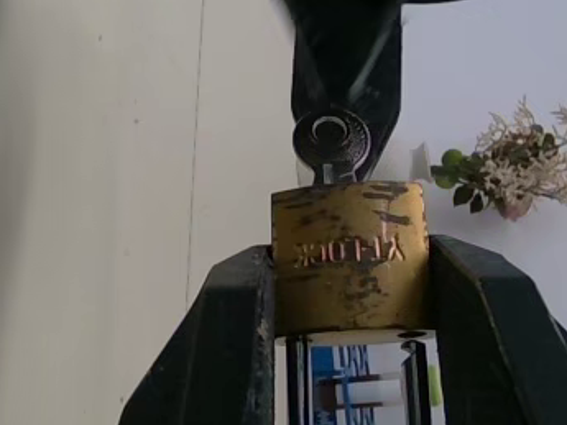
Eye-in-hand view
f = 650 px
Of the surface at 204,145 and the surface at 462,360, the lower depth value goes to the surface at 462,360.
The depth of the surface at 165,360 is 0.071 m.
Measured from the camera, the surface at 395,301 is 0.093 m away.
